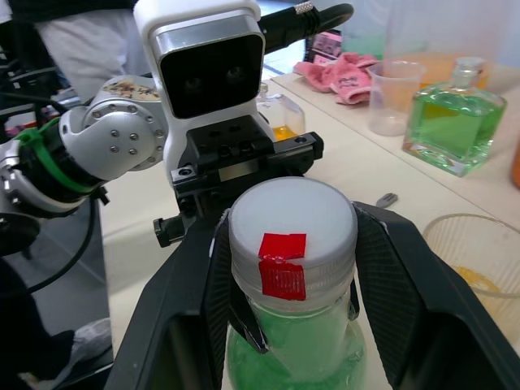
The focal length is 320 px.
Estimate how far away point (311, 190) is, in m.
0.10
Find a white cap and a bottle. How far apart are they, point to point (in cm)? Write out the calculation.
White cap: at (286, 205), depth ≈ 9.2 cm
Bottle: at (456, 117), depth ≈ 37.0 cm
Difference in the image plane ≈ 24.0 cm
Depth difference = 37.0 - 9.2 = 27.8 cm
Straight-line distance = √(difference in the image plane² + depth difference²) = √(24.0² + 27.8²) = 36.7 cm
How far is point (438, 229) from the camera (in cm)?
22.2
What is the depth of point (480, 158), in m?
0.41
